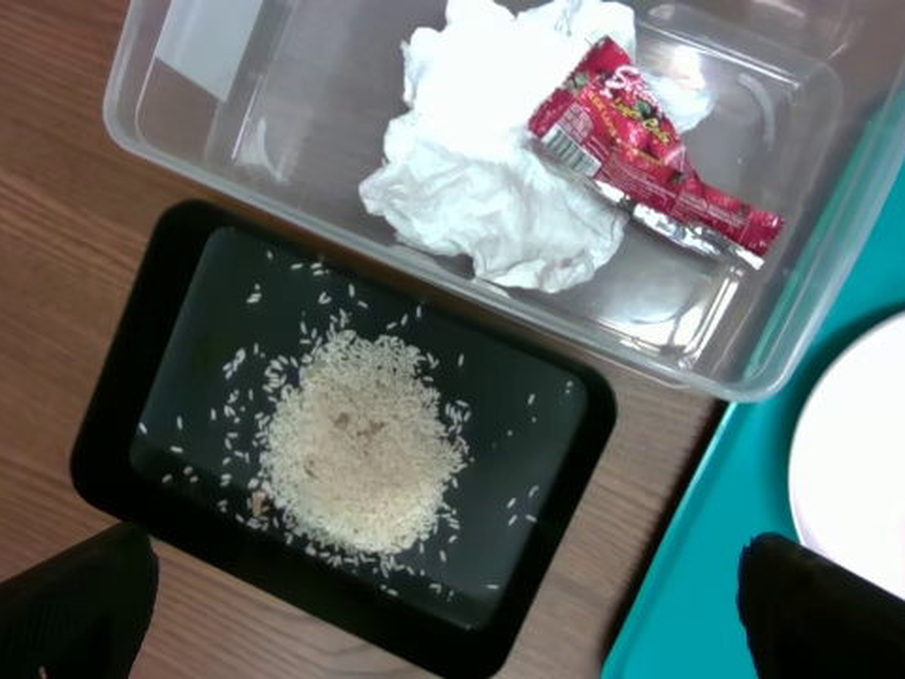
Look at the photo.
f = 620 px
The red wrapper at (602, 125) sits 27.3 centimetres from the gripper's fingertips.
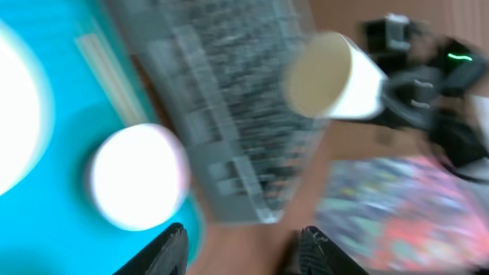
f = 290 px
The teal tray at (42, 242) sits 28.1 centimetres from the gripper's fingertips.
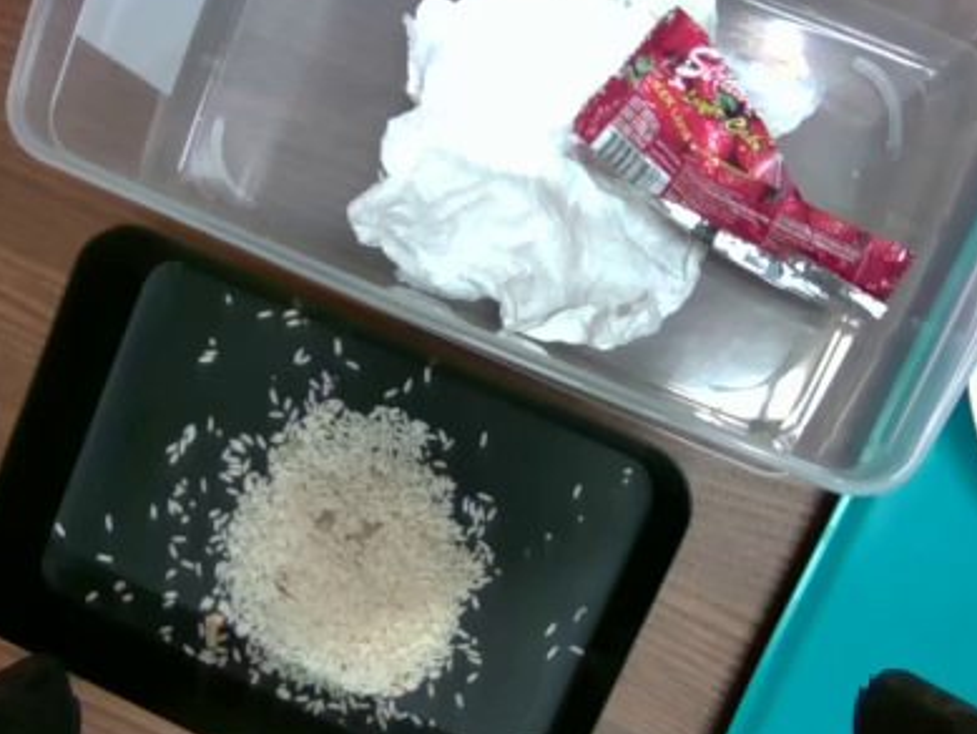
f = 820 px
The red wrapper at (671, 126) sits 27.3 centimetres from the gripper's fingertips.
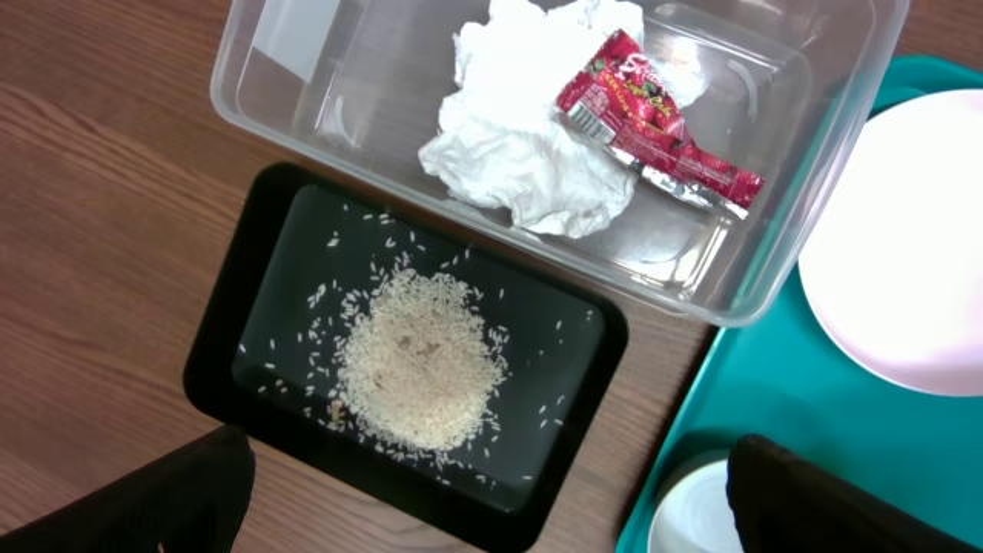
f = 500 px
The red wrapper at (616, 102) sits 27.3 centimetres from the gripper's fingertips.
